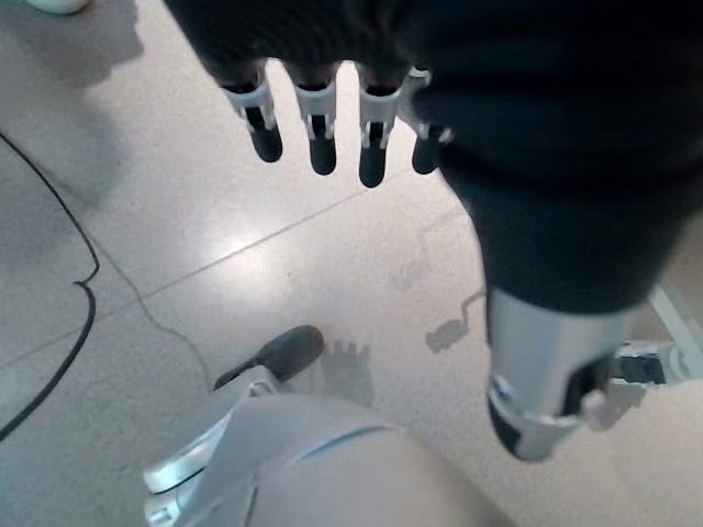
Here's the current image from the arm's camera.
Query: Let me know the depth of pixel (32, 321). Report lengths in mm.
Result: 556 millimeters
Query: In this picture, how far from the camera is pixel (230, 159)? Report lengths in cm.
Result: 65.4 centimeters
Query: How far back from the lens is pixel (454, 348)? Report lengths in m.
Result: 0.651 meters
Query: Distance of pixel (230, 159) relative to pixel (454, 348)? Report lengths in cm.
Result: 55.5 centimeters
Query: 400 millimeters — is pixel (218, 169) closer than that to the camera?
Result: no
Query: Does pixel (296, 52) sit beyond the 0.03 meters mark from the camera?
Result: yes
